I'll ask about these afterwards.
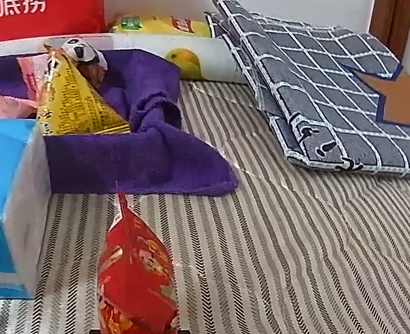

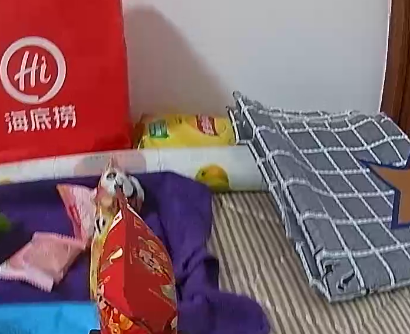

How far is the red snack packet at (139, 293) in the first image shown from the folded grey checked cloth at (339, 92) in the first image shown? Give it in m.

0.351 m.

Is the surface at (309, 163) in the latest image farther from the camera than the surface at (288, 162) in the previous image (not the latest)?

Yes.

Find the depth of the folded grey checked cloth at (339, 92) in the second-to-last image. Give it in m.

0.372 m.

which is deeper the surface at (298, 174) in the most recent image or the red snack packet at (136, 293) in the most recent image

The surface at (298, 174) in the most recent image.

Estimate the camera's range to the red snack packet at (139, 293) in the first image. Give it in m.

0.083 m.

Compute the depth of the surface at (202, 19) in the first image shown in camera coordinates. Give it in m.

0.548 m.

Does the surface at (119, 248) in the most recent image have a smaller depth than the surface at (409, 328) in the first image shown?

Yes.

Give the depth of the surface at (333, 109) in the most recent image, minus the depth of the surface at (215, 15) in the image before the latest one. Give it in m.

0.119 m.

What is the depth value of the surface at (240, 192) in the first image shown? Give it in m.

0.244 m.

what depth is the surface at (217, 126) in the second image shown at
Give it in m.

0.529 m.

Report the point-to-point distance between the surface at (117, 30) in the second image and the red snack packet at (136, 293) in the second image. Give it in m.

0.363 m.

